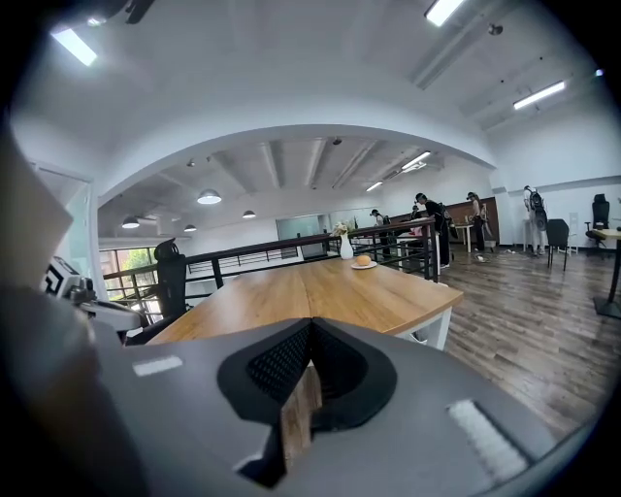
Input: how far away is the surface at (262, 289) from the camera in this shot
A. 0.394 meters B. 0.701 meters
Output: B.
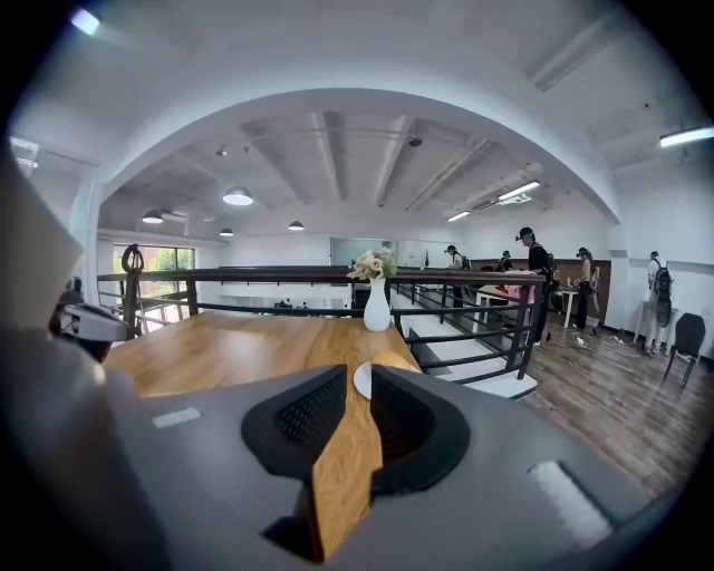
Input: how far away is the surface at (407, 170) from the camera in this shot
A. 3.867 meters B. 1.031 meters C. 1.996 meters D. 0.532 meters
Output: A.
